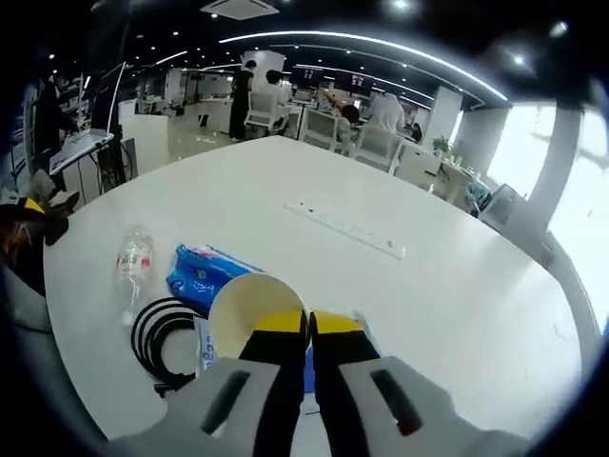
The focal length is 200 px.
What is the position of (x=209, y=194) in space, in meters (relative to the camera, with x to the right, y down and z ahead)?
(-0.240, -0.073, 0.447)

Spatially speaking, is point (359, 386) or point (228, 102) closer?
point (359, 386)

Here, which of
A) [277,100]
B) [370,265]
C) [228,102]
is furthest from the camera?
[228,102]

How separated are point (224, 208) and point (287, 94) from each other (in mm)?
2971

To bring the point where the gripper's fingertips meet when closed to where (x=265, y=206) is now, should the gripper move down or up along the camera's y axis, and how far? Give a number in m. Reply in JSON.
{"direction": "up", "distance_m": 0.097}

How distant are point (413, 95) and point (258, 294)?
19.326ft

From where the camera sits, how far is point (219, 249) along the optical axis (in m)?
0.317

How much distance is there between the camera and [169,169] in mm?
513

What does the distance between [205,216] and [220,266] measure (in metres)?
0.176

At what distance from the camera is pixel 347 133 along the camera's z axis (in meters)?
2.073

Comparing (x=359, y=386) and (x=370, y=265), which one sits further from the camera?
(x=370, y=265)

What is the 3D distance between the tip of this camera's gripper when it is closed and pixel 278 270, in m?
0.194

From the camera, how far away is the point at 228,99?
3.415 metres

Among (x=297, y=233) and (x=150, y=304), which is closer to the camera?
(x=150, y=304)

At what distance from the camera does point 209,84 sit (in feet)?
13.771

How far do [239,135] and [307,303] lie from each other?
141.73 inches

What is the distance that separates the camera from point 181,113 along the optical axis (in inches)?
168.27

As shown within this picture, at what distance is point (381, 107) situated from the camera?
1.994 meters

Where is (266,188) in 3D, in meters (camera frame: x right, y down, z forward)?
(-0.109, -0.097, 0.523)

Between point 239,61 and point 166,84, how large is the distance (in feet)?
7.161

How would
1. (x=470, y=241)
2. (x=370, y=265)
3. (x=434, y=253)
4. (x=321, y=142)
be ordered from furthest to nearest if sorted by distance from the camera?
(x=321, y=142) → (x=470, y=241) → (x=434, y=253) → (x=370, y=265)

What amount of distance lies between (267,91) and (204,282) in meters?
2.866

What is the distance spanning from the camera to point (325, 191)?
0.572 m

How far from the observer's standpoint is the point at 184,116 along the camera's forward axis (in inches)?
168.53

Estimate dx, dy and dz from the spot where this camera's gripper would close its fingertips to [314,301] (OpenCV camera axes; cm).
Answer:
(-0.2, 5.7, 15.1)

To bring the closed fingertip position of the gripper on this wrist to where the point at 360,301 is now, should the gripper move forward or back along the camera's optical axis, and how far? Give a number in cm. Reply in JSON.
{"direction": "forward", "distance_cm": 16.2}

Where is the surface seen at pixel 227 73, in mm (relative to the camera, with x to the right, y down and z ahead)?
(-2325, -4381, 4283)
